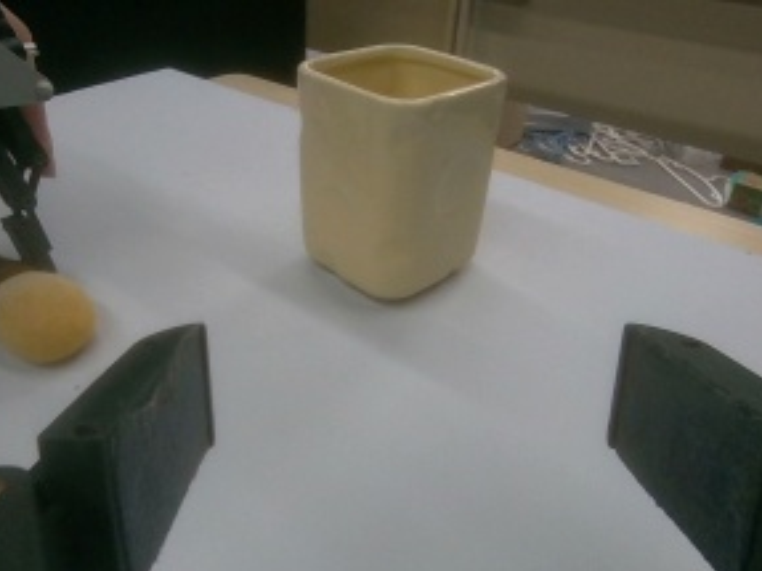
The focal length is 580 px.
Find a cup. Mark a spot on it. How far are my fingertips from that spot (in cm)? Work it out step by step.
Where the fingertips would meet: at (403, 352), depth ≈ 11.2 cm
Cup: at (402, 184), depth ≈ 26.5 cm
Ahead = object depth - fingertip depth = 26.5 - 11.2 = 15.3 cm
Right of the fingertips ≈ 1.2 cm
Down from the fingertips ≈ -6.8 cm
Total distance = sqrt(ahead^2 + right^2 + down^2) = sqrt(15.3^2 + 1.2^2 + (-6.8)^2) = 16.8 cm
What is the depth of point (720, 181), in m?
2.018
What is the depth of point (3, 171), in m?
0.287
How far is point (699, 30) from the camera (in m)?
1.292
